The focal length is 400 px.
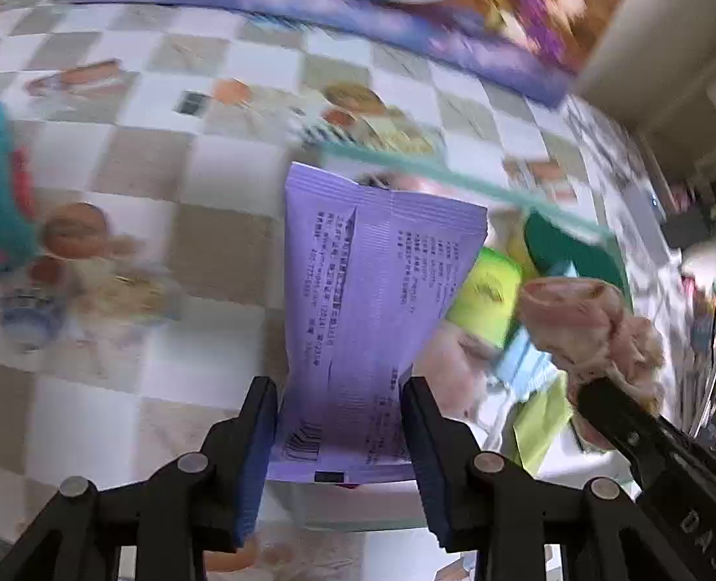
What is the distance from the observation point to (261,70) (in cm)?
29.6

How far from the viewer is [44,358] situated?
0.174 metres

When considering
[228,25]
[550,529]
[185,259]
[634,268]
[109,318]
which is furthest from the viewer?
[634,268]

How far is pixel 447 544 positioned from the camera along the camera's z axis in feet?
0.213

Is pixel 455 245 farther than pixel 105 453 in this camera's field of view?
No

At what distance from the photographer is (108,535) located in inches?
2.22

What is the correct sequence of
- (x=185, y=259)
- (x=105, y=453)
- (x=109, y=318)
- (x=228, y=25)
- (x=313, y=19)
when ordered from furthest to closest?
(x=313, y=19), (x=228, y=25), (x=185, y=259), (x=109, y=318), (x=105, y=453)

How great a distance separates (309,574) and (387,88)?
38.1 cm

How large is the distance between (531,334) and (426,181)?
0.494 feet

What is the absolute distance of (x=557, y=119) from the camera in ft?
1.380

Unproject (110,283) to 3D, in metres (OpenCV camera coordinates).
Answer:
(-0.145, -0.004, 0.204)

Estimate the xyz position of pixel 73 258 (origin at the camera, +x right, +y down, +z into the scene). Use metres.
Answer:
(-0.173, -0.020, 0.199)

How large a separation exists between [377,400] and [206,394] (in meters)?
0.136

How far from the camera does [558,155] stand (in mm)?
388

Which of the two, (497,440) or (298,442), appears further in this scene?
(497,440)

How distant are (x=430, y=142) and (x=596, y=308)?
9.02 inches

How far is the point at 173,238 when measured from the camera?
22.5cm

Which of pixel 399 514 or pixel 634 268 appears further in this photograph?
pixel 634 268

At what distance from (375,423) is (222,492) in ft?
0.154

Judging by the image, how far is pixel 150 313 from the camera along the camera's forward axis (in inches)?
8.12

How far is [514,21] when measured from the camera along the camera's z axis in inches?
13.33

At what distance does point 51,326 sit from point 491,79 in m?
0.476

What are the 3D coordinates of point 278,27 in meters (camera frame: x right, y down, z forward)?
(-0.074, -0.259, 0.326)
